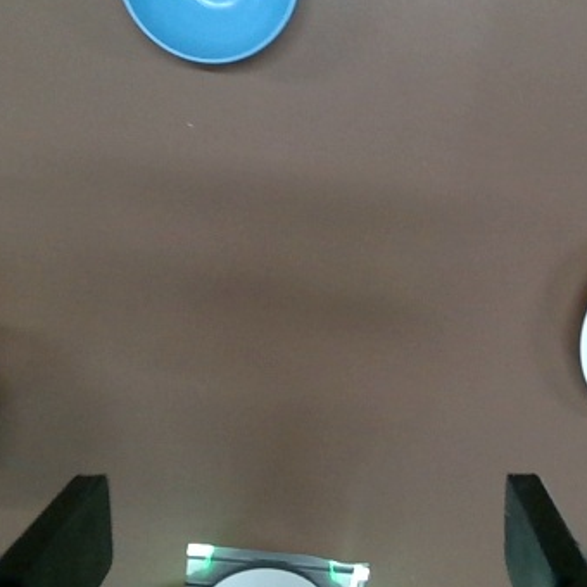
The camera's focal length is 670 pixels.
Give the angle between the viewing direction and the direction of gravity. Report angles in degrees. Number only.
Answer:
22
